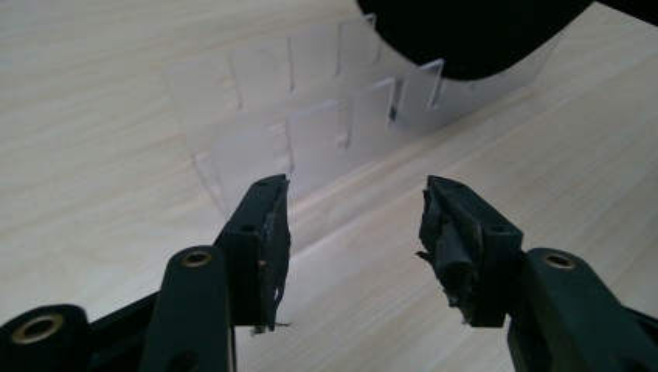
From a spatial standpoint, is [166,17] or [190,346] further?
[166,17]

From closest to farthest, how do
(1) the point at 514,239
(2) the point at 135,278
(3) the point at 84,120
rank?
1. (1) the point at 514,239
2. (2) the point at 135,278
3. (3) the point at 84,120

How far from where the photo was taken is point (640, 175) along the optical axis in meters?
0.251

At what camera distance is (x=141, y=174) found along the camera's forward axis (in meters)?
0.223

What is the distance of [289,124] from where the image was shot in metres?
0.162

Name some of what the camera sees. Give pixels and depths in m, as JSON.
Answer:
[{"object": "rack", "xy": [326, 130], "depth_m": 0.183}]

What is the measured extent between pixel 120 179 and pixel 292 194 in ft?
0.377

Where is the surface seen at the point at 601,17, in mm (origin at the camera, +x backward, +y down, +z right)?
(-422, -213, 343)

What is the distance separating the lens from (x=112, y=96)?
0.267m

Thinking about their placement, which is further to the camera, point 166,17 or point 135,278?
point 166,17

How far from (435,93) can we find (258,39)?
0.195 metres

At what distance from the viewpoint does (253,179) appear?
0.574 ft

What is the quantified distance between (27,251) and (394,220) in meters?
0.211

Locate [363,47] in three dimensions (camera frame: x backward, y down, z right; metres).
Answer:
(-0.242, -0.100, 0.025)

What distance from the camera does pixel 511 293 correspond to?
0.245 feet

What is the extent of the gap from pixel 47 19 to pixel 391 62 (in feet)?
1.106

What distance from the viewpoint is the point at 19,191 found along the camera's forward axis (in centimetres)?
20.9

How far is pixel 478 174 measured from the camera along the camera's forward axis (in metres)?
0.244
